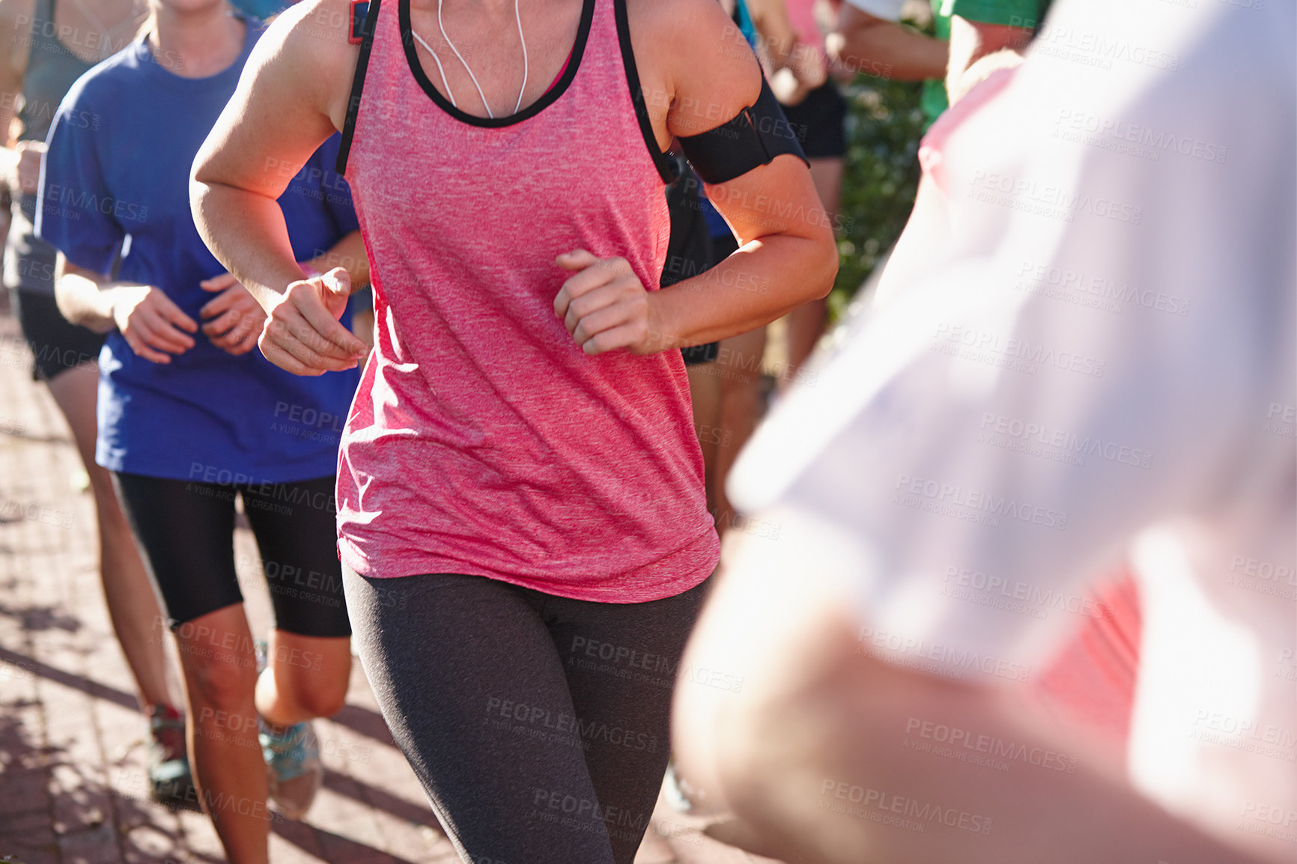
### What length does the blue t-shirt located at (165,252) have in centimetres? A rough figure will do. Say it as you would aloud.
sixty-one centimetres

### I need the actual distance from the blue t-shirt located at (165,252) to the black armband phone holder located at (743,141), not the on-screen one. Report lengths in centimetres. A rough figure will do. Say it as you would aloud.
ninety-six centimetres

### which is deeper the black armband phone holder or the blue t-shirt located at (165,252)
the blue t-shirt

